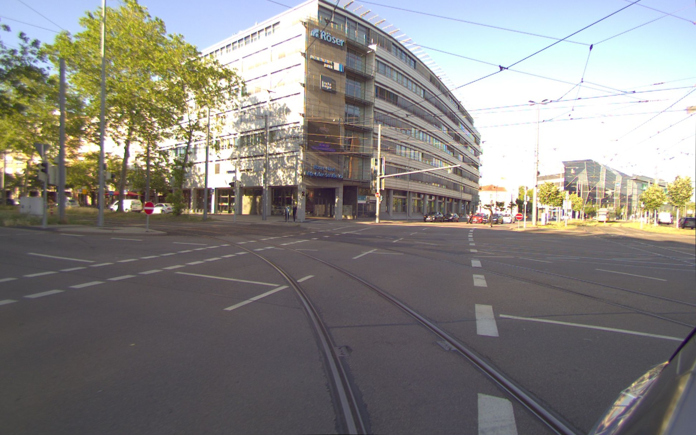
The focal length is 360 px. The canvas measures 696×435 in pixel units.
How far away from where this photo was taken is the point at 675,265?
1083 cm

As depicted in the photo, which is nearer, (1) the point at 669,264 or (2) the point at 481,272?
(2) the point at 481,272

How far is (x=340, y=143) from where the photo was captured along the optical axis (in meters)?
42.3

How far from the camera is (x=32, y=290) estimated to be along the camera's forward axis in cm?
610

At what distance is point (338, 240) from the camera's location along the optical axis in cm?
1580

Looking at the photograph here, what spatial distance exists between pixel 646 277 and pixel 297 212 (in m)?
35.3

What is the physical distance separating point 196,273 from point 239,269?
2.99 ft

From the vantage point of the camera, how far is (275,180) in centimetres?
4394

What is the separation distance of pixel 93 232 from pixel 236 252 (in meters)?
8.66

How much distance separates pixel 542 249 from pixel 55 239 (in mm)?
18623

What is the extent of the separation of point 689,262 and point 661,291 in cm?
676

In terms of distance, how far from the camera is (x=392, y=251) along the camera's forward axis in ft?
40.5

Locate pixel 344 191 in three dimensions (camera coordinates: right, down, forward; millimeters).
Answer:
(214, -2914, 49138)

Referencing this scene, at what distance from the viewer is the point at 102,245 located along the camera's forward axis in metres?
12.2

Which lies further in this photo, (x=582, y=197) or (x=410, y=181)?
(x=582, y=197)

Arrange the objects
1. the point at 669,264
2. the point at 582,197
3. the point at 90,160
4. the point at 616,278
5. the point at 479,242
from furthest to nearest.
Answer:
the point at 582,197
the point at 90,160
the point at 479,242
the point at 669,264
the point at 616,278

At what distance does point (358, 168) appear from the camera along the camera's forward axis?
158ft

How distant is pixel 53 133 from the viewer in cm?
4347

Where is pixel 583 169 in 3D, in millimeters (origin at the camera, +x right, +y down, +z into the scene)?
(23508, -4173, 35203)

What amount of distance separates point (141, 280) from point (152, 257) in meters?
3.08

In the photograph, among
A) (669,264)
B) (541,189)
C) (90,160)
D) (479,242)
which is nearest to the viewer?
(669,264)

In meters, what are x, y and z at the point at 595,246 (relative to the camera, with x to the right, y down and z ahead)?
(11.49, 1.44, 16.38)

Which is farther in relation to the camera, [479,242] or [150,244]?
[479,242]
